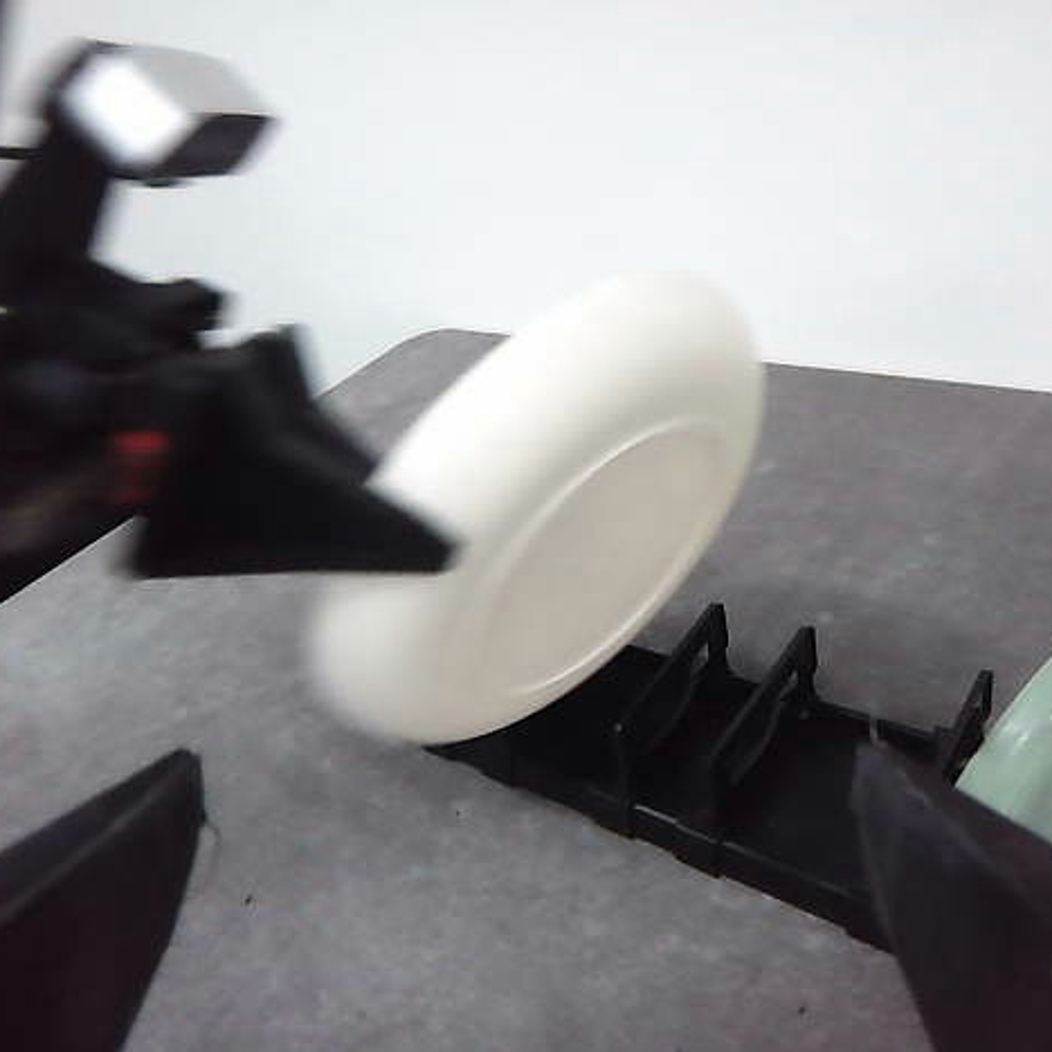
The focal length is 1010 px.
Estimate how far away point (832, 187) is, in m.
0.785
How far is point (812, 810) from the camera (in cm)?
51.1
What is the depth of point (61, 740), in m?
0.723
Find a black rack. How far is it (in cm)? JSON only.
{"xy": [747, 758], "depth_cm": 51.3}
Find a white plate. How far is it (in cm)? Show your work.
Location: (583, 459)
Edge pixels: (341, 712), (736, 316)
Apparent size = √((736 - 341)² + (712 - 316)²) = 559 px
Actual size ≈ 20.2 cm
Depth = focal length × actual size / apparent size = 1010 × 20.2 / 559 = 36.5 cm
